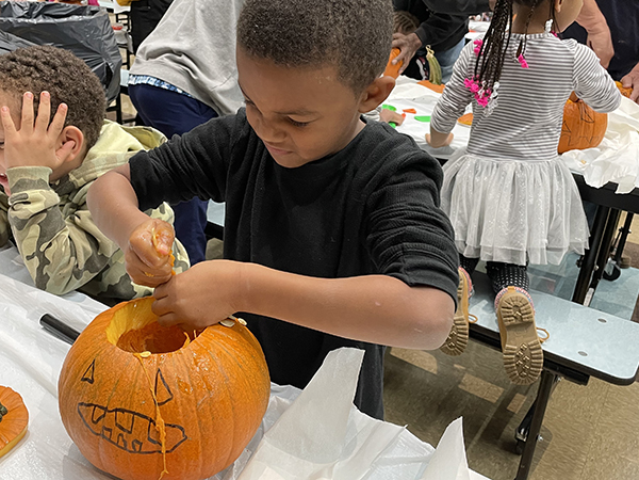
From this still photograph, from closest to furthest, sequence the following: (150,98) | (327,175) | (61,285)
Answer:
(327,175) → (61,285) → (150,98)

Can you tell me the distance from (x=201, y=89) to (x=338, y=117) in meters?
1.28

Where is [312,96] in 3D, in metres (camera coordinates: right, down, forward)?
(-0.01, -0.18, 0.74)

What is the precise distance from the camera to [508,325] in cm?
172

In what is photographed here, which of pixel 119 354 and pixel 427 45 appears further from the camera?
pixel 427 45

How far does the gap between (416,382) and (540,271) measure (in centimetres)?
76

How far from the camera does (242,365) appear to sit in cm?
76

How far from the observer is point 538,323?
1.82 metres

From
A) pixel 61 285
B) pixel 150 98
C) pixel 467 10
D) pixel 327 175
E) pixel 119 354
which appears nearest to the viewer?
pixel 119 354

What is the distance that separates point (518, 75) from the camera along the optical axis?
1807 millimetres

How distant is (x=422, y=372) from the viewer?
2.35 meters

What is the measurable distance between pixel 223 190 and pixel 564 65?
4.01 feet

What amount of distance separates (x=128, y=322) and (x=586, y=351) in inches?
53.5

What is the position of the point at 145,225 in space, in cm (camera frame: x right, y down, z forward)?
(-22, -2, 74)

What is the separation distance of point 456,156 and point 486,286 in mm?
455

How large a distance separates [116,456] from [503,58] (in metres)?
1.54

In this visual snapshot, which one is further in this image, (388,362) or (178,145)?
(388,362)

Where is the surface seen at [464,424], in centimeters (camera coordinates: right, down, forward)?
(51, 65, 212)

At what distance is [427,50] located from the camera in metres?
2.94

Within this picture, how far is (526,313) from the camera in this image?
1688 mm

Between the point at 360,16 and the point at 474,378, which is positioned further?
the point at 474,378

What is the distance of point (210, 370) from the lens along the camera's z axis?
0.72 metres

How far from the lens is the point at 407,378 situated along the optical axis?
7.60 ft
